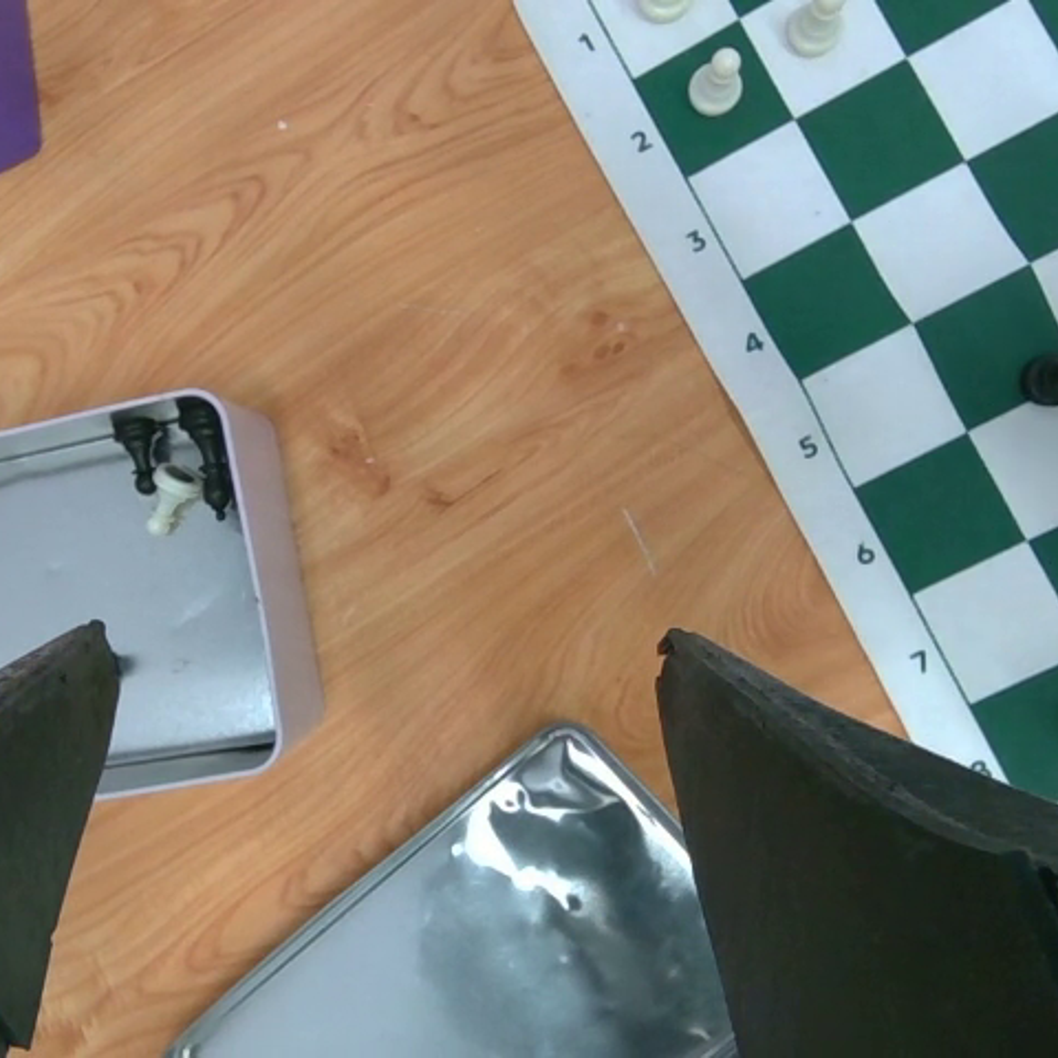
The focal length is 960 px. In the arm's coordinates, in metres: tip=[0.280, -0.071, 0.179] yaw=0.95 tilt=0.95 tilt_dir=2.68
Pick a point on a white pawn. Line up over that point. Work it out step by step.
White pawn: at (717, 78)
Where the gripper would land: (488, 612)
Error right in the image ≈ 0.070 m
Error up in the image ≈ 0.165 m
Image right, in the arm's axes = (cos(yaw), sin(yaw)) = (cos(0.95), sin(0.95)) = (0.582, 0.813)
Image up, in the arm's axes = (-sin(yaw), cos(yaw)) = (-0.813, 0.582)
Move = error right × image right + error up × image up = 0.070 × (0.582, 0.813) + 0.165 × (-0.813, 0.582) = (-0.093, 0.153) m
Target = tip + move = (0.280, -0.071) + (-0.093, 0.153) = (0.187, 0.082) m
Length of the move = √((-0.093)² + 0.153²) = 0.179 m
Lined up already (within 0.02 m)? 0.179 ≥ 0.02, so no
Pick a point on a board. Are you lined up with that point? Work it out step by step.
Board: at (1003, 181)
Where the gripper would land: (488, 612)
Error right in the image ≈ 0.155 m
Error up in the image ≈ 0.133 m
Image right, in the arm's axes = (cos(yaw), sin(yaw)) = (cos(0.95), sin(0.95)) = (0.582, 0.813)
Image up, in the arm's axes = (-sin(yaw), cos(yaw)) = (-0.813, 0.582)
Move = error right × image right + error up × image up = 0.155 × (0.582, 0.813) + 0.133 × (-0.813, 0.582) = (-0.018, 0.203) m
Target = tip + move = (0.280, -0.071) + (-0.018, 0.203) = (0.262, 0.132) m
Length of the move = √((-0.018)² + 0.203²) = 0.204 m
Lined up (within 0.02 m)? 0.204 ≥ 0.02, so no
